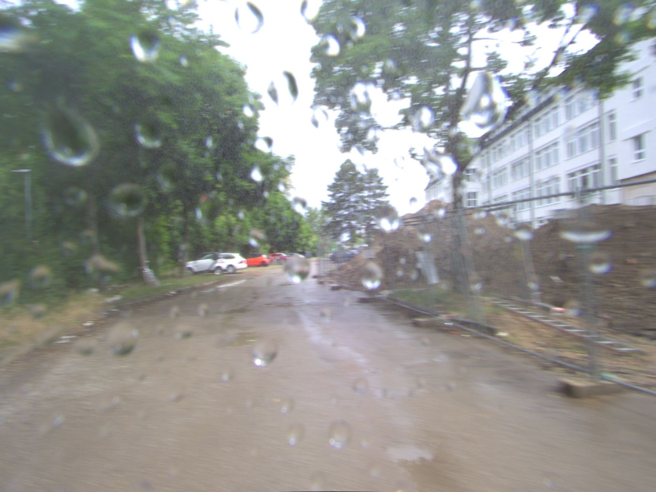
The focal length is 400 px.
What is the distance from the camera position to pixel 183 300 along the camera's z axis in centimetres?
1218

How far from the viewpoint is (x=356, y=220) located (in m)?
67.4

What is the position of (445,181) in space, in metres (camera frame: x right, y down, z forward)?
(22.08, -11.72, 75.73)

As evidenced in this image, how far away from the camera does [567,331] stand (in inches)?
262

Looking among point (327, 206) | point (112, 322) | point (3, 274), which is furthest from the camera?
point (327, 206)

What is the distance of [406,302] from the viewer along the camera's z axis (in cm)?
942

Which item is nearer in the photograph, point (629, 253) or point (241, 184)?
point (629, 253)

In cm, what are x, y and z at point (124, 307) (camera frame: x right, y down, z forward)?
(-535, 155, 1058)

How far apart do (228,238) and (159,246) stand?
1218 centimetres

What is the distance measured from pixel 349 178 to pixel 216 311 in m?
62.4

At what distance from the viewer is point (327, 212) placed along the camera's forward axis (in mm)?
71841

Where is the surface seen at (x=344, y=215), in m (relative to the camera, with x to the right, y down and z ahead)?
(2.90, -5.11, 70.89)

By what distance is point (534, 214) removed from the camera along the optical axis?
50.1 m

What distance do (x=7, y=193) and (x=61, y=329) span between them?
1568 cm

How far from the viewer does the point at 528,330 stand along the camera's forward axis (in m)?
6.60

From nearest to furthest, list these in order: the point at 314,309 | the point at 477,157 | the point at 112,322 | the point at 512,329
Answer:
the point at 512,329 → the point at 112,322 → the point at 477,157 → the point at 314,309

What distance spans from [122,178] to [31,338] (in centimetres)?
1349

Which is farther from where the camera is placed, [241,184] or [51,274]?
[241,184]

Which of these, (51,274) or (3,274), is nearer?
(3,274)

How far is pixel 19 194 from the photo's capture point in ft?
56.0

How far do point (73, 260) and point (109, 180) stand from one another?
7.26 meters

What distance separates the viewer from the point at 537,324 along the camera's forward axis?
6.75 m

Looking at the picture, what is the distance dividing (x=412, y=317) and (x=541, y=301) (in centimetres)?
309
